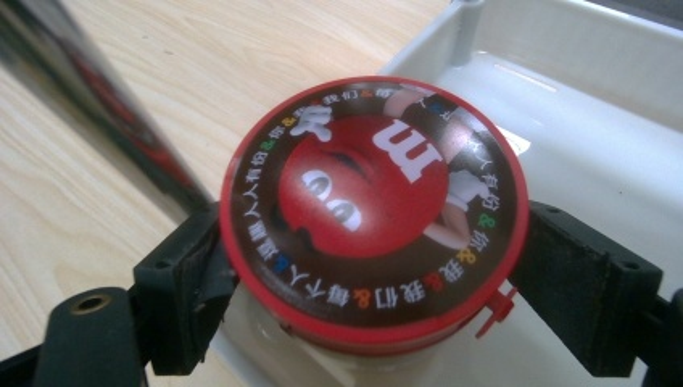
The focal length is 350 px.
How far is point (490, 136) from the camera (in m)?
0.084
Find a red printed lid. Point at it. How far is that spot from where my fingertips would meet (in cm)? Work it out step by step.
Where the fingertips would meet: at (368, 213), depth ≈ 11.2 cm
Red printed lid: at (374, 210), depth ≈ 7.6 cm
Ahead = object depth − fingertip depth = 7.6 − 11.2 = -3.6 cm
Right of the fingertips ≈ -0.2 cm
Down from the fingertips ≈ -0.3 cm
Straight-line distance = √(ahead² + right² + down²) = √((-3.6)² + (-0.2)² + (-0.3)²) = 3.6 cm
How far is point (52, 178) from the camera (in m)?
0.223
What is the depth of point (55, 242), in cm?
20.3
